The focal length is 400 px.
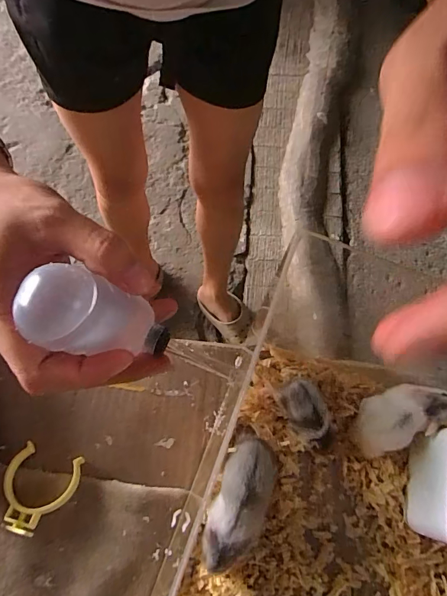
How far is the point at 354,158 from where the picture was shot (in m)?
1.335

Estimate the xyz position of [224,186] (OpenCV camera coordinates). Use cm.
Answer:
(0.2, -18.3, 64.9)

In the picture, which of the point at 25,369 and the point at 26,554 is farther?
the point at 26,554

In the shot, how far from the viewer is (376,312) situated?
115.6cm

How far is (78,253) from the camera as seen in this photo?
199 mm

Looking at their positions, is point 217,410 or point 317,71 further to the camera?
point 317,71

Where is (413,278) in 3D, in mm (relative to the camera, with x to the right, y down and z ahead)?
(554, -56, 1155)

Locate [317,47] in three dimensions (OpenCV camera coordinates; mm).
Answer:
(363, -972, 1535)

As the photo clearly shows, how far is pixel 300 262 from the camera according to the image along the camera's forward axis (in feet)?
3.808

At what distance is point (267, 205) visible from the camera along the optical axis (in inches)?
50.28

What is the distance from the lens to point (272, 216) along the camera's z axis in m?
1.257

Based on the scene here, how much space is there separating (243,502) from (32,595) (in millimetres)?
137

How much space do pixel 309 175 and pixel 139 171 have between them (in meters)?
0.764

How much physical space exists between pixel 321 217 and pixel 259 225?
196mm

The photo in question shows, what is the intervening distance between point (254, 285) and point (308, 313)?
0.576 ft

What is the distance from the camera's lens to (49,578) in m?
0.237

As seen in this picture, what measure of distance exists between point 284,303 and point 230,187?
1.758ft

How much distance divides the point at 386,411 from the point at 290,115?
55.13 inches

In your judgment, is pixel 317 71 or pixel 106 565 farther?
pixel 317 71

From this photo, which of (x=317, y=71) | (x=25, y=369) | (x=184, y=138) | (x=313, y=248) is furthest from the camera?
(x=317, y=71)

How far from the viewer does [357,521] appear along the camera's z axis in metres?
0.258

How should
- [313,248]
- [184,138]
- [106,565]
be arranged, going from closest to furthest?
[106,565] < [313,248] < [184,138]

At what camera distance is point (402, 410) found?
0.247m
